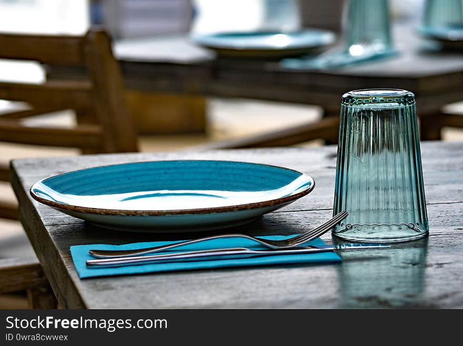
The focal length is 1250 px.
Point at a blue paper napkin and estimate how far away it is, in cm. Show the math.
Pixel: (199, 264)
Endpoints: (72, 260), (335, 254)
Size in the image = √((335 - 72)² + (260 - 254)²) = 263 px
True size ≈ 19.4 cm
Depth = focal length · true size / size in the image = 1250 · 19.4 / 263 = 92.2 cm
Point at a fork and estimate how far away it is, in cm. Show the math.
Pixel: (263, 242)
Endpoints: (92, 255), (347, 215)
Size in the image = √((347 - 92)² + (255 - 215)²) = 258 px
True size ≈ 19.6 cm
Depth = focal length · true size / size in the image = 1250 · 19.6 / 258 = 95.0 cm
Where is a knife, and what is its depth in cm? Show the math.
Pixel: (219, 254)
Endpoints: (86, 262), (389, 245)
Size in the image = √((389 - 86)² + (262 - 245)²) = 303 px
True size ≈ 22.5 cm
Depth = focal length · true size / size in the image = 1250 · 22.5 / 303 = 92.8 cm
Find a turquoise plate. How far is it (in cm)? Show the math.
Pixel: (173, 194)
Endpoints: (32, 196), (312, 187)
Size in the image = √((312 - 32)² + (196 - 187)²) = 280 px
True size ≈ 23.8 cm
Depth = focal length · true size / size in the image = 1250 · 23.8 / 280 = 106.2 cm
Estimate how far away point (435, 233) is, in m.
1.001
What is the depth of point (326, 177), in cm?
122.4
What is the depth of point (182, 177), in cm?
111.8
